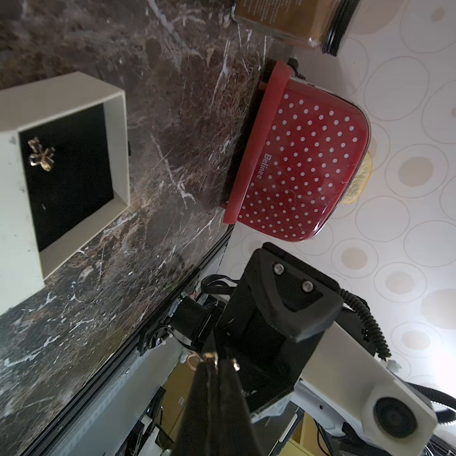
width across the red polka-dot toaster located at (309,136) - 178 millimetres
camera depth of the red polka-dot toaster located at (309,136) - 404 millimetres
